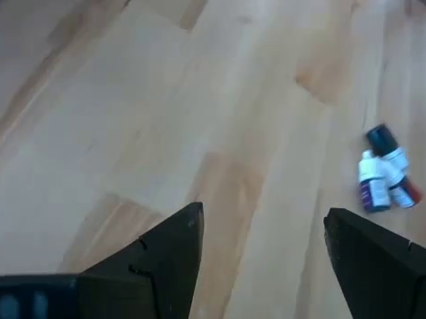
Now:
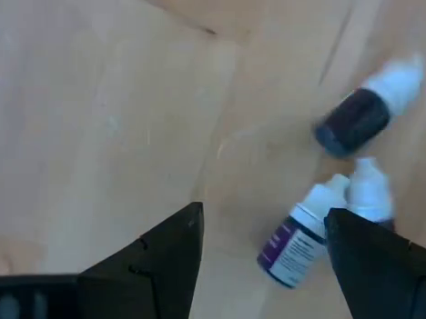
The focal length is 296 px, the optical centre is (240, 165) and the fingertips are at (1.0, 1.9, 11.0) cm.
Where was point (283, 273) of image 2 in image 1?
[379, 201]
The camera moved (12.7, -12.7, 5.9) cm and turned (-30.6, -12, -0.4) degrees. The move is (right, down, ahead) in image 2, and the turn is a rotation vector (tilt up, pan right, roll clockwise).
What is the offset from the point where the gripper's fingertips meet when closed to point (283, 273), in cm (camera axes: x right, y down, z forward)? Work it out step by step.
Match in image 1: (379, 201)
Lens distortion: small
With the camera's turn undone = (379, 201) rotated by (30.6, 12, 0.4) degrees = (483, 29)
Shift in y = 29 - 273 = -244 px
Pixels from centre = 29 - 165 = -136 px
Depth = (focal length × move down - pixels from centre × move ahead) / shift = (296 × (-12.7) - (-136) × 5.9) / (-244) = (-3759.2 - (-802.4)) / (-244) = -2956.8 / (-244) = 12.1 cm
Right of the camera = (x - centre x) × depth / focal length = (283 - 240) × 12.1 / 296 = 1.8 cm
Down from the camera = (y - centre y) × depth / focal length = (273 - 165) × 12.1 / 296 = 4.4 cm
From the fingertips = (right, down, depth) - fingertips = (1.8, 4.4, 12.1) - (1.0, 1.9, 11.0) = (0.8, 2.5, 1.1) cm
Would closing now pinch that exact spot? no
